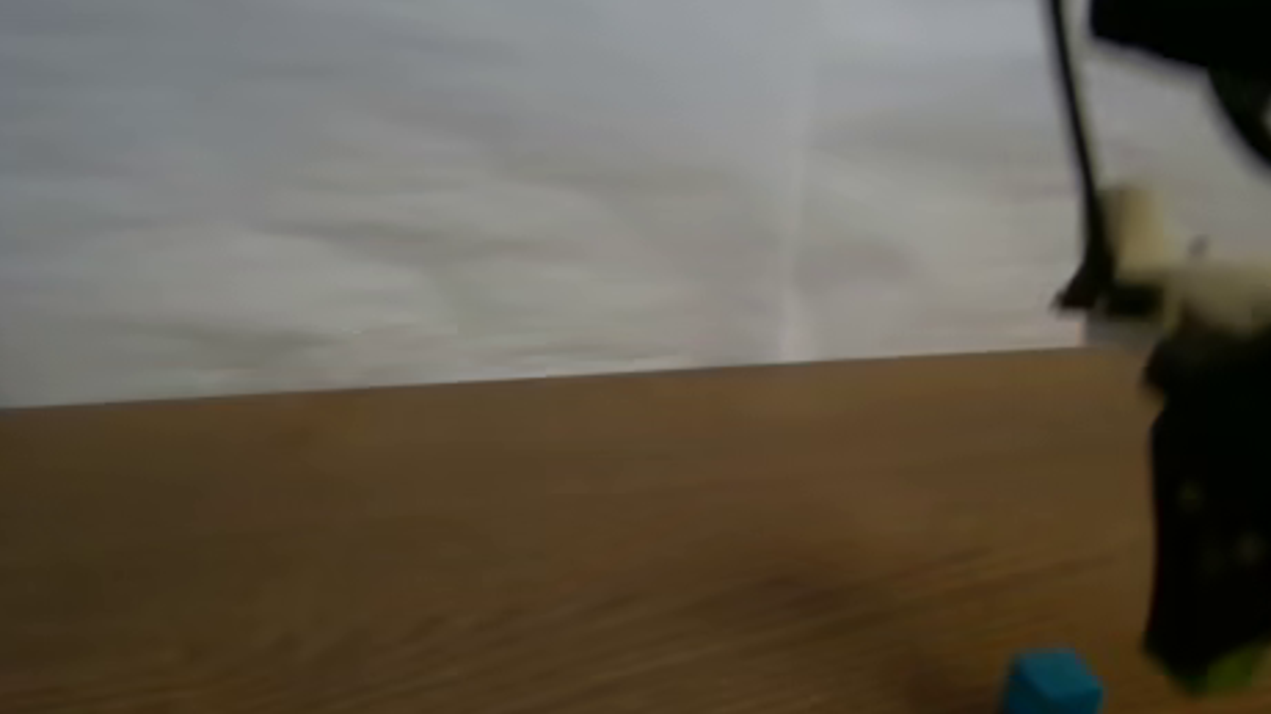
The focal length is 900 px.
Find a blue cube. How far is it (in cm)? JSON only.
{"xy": [1049, 709], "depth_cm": 34.5}
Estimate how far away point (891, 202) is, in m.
0.651
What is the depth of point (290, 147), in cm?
53.1
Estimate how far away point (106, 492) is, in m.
0.477
